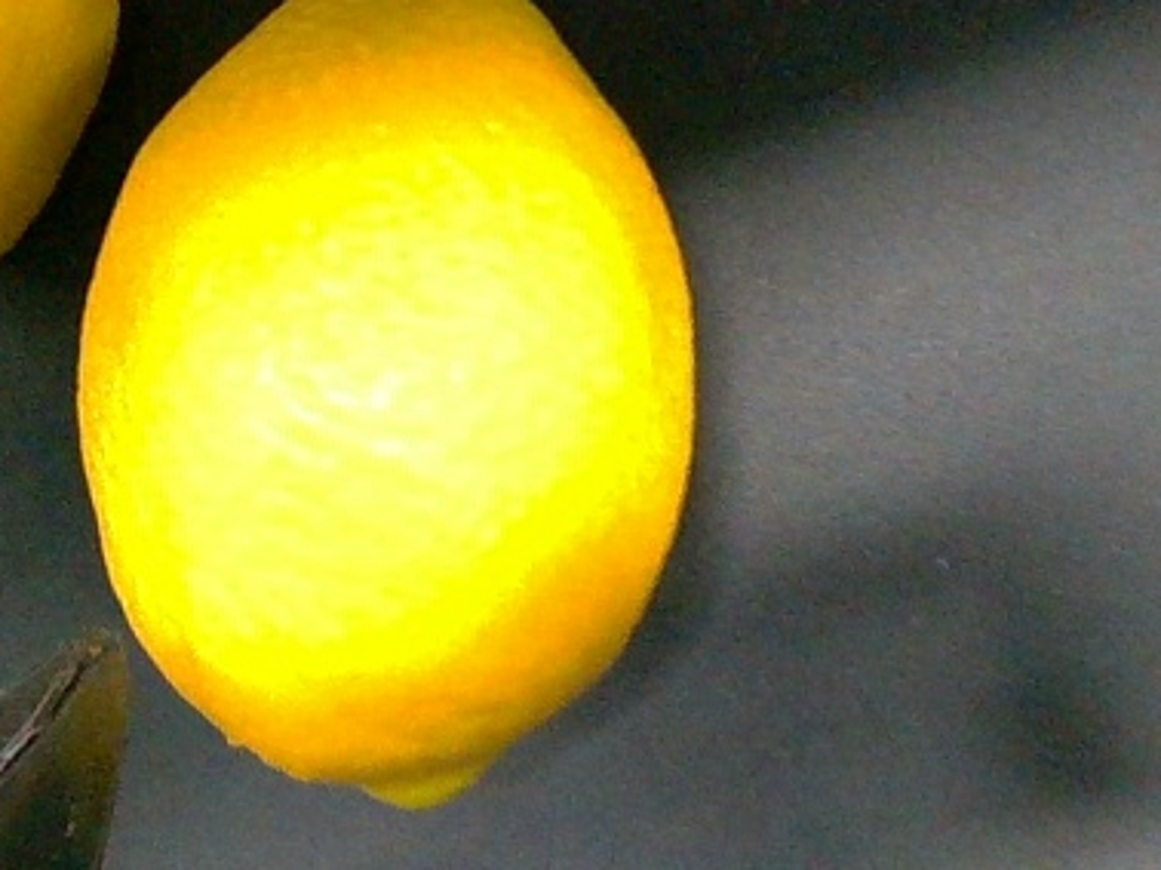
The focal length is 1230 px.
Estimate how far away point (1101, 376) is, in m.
0.155
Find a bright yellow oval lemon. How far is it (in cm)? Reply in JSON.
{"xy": [382, 364], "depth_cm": 10.4}
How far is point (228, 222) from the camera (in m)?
0.108
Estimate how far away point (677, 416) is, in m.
0.123
